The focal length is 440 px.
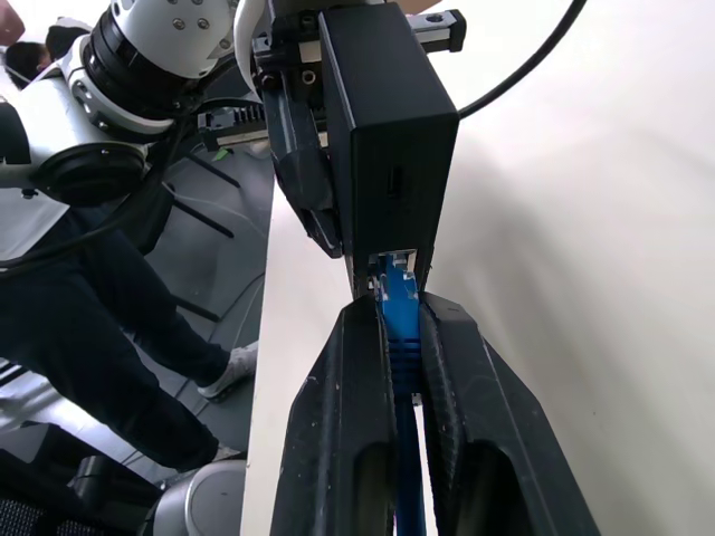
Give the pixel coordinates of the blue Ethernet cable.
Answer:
(399, 325)

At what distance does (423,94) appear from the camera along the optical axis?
0.241 ft

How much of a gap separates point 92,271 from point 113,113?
2.591ft

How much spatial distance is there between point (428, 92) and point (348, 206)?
2.6 cm

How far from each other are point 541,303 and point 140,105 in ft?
0.756

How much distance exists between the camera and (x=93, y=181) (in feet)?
0.837

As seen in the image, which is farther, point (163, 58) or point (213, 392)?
point (213, 392)

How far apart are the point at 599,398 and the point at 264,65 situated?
0.173 meters

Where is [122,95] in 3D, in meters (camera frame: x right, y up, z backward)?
(-0.120, 0.090, -0.228)

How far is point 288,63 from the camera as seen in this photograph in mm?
128

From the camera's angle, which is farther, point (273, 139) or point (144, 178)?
point (144, 178)

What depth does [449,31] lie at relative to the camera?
5.63 inches

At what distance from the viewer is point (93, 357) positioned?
2.795 ft

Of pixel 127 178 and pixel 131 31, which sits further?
pixel 127 178

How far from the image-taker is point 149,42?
20.5 centimetres

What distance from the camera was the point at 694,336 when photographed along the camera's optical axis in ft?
0.567

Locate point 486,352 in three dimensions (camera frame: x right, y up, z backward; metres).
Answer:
(0.021, -0.013, -0.070)

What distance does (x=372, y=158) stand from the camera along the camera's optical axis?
0.242 feet
